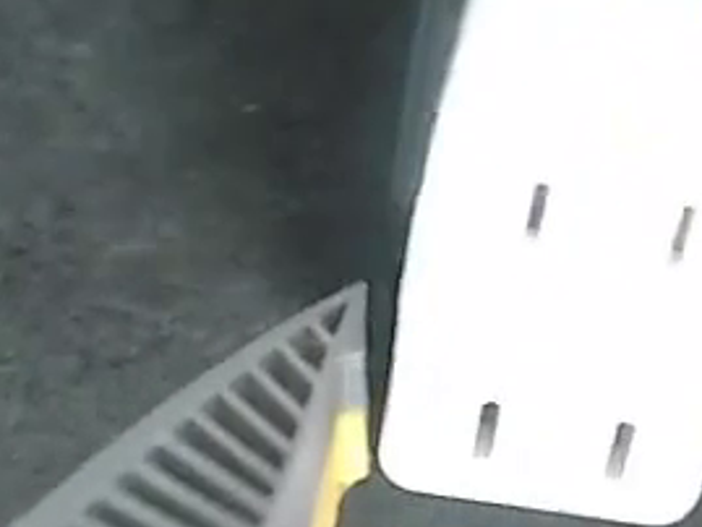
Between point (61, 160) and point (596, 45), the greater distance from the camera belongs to point (61, 160).
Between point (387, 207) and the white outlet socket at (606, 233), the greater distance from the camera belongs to point (387, 207).
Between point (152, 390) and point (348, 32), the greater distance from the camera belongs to point (152, 390).
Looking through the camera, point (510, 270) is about 9.5 cm away.
